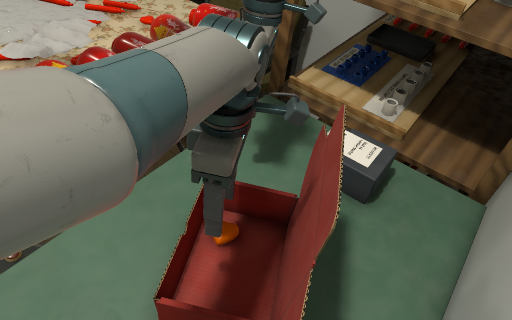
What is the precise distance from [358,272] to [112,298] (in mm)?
410

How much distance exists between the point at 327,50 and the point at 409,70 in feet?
2.504

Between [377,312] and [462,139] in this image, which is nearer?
[377,312]

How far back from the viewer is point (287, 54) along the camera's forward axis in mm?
1004

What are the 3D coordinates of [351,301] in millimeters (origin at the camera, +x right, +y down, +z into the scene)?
(157, 233, 640)

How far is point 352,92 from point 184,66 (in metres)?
0.881

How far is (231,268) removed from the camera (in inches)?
25.84

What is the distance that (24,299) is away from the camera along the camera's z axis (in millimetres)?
584

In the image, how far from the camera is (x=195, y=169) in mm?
446

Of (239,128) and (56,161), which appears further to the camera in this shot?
(239,128)

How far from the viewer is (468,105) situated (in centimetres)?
112.4

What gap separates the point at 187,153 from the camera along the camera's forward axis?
2.797 ft

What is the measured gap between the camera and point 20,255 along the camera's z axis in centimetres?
119.4

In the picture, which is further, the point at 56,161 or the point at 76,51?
the point at 76,51

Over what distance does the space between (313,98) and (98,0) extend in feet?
3.125

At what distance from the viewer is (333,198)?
407 millimetres

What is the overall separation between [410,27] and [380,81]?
0.426m

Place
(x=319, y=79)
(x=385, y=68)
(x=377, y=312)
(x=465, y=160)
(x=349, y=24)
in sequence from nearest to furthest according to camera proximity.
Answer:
(x=377, y=312) < (x=465, y=160) < (x=319, y=79) < (x=385, y=68) < (x=349, y=24)

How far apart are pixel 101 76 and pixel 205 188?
0.291 meters

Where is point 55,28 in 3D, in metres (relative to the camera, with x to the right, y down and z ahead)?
(-0.621, -0.407, 1.203)

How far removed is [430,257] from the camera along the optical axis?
0.721 m

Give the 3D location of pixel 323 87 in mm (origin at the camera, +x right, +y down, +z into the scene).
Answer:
(189, -203, 1088)

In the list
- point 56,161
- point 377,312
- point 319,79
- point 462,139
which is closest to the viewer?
point 56,161
